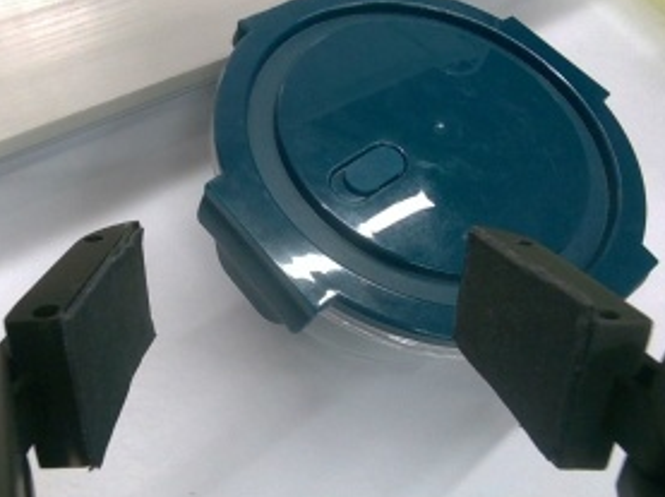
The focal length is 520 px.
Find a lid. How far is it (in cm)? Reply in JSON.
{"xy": [411, 126], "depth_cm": 17.1}
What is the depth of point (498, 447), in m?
0.198
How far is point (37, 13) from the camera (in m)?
0.246
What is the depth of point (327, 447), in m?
0.189
